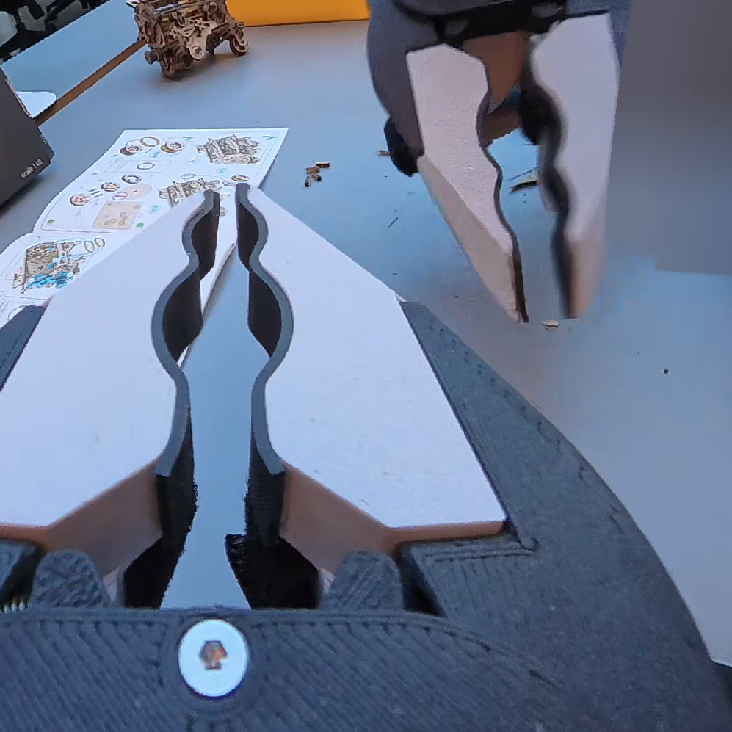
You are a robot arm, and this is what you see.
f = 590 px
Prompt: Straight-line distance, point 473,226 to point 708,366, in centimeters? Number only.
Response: 12.4

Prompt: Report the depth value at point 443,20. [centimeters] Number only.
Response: 21.0

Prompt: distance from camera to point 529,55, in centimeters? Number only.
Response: 20.6

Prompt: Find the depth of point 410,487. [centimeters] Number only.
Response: 7.5

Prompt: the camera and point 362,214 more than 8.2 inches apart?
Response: yep

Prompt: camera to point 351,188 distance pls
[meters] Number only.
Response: 0.371

